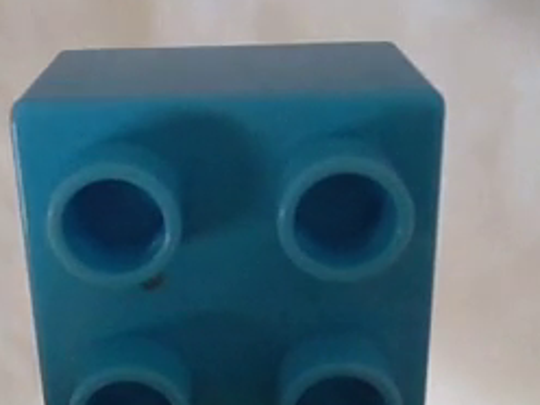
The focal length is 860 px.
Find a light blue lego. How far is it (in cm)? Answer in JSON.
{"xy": [234, 201], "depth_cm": 6.6}
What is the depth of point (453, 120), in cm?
19.3
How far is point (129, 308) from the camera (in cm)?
6.9
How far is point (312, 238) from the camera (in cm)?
6.6
